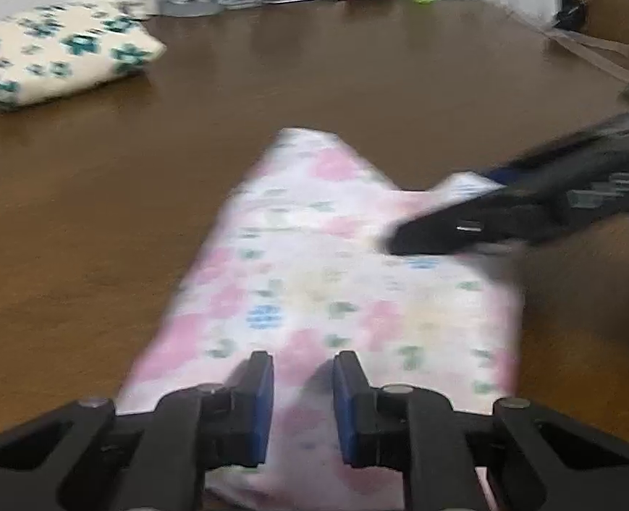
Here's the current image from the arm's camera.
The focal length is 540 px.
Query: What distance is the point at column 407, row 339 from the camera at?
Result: 175 mm
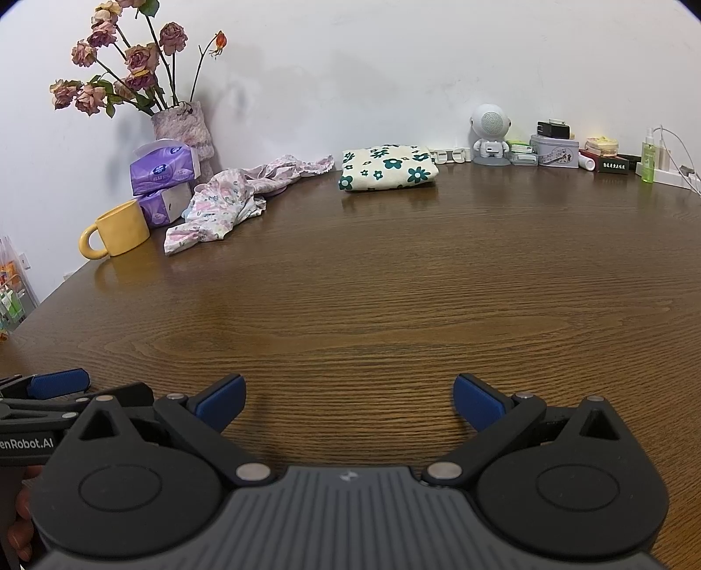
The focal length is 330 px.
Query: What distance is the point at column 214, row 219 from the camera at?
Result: 417 mm
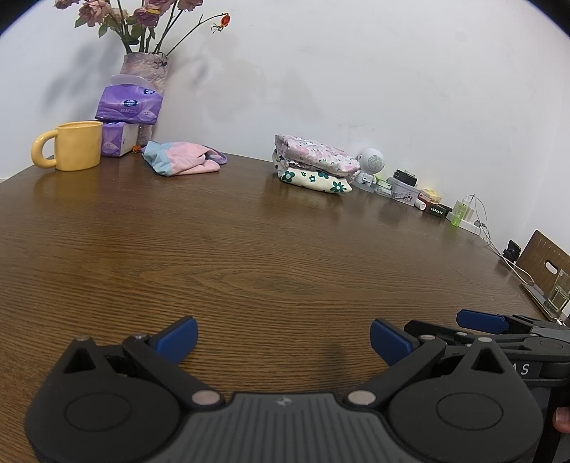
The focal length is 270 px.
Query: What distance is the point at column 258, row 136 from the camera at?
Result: 691 mm
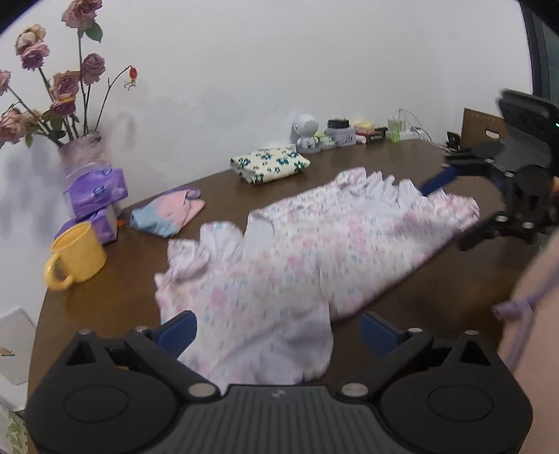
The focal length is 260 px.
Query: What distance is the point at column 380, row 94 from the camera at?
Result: 944 mm
